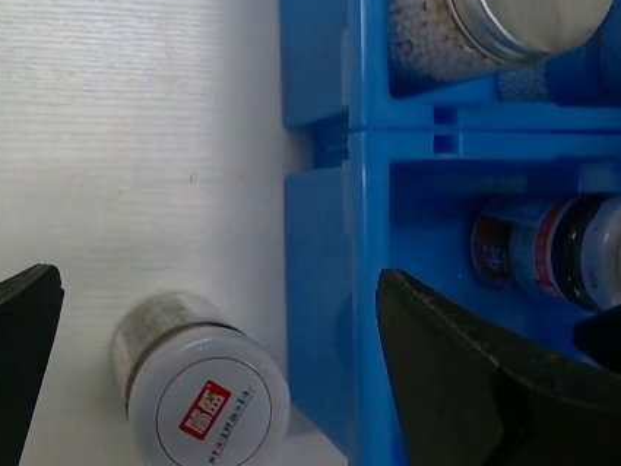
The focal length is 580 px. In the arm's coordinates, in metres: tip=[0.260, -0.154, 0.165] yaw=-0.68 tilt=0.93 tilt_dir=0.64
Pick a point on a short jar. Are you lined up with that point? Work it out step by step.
Short jar: pixel (208, 408)
Going straight down, the gripper lands at: (131, 250)
Error right in the image: about 0.014 m
Error up in the image: about -0.053 m
Image right, in the arm's axes = (cos(yaw), sin(yaw)) = (cos(-0.68), sin(-0.68)) = (0.778, -0.629)
Image up, in the arm's axes = (-sin(yaw), cos(yaw)) = (0.629, 0.778)
Move = error right * image right + error up * image up = 0.014 * (0.778, -0.629) + (-0.053) * (0.629, 0.778) = (-0.022, -0.050) m
Goal = tip + move = (0.260, -0.154) + (-0.022, -0.050) = (0.238, -0.204) m
Length of the move = sqrt((-0.022)^2 + (-0.050)^2) = 0.055 m
Lined up (within 0.02 m)? 0.055 >= 0.02, so no
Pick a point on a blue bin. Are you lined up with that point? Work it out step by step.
Blue bin: pixel (320, 79)
Going straight down, the gripper lands at: (131, 250)
Error right in the image: about 0.075 m
Error up in the image: about 0.079 m
Image right, in the arm's axes = (cos(yaw), sin(yaw)) = (cos(-0.68), sin(-0.68)) = (0.778, -0.629)
Image up, in the arm's axes = (-sin(yaw), cos(yaw)) = (0.629, 0.778)
Move = error right * image right + error up * image up = 0.075 * (0.778, -0.629) + 0.079 * (0.629, 0.778) = (0.108, 0.014) m
Goal = tip + move = (0.260, -0.154) + (0.108, 0.014) = (0.368, -0.140) m
Length of the move = sqrt(0.108^2 + 0.014^2) = 0.109 m
Lined up (within 0.02 m)? 0.109 >= 0.02, so no
